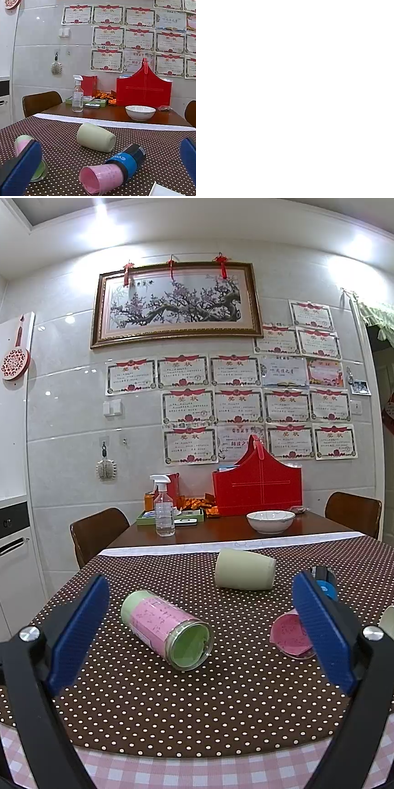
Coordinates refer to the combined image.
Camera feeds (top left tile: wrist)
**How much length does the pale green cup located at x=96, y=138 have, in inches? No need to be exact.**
5 inches

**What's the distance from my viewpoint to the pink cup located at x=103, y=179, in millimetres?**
298 millimetres

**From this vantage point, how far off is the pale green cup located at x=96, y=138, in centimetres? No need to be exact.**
50 centimetres

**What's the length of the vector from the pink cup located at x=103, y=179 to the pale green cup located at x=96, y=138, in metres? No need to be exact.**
0.20 metres

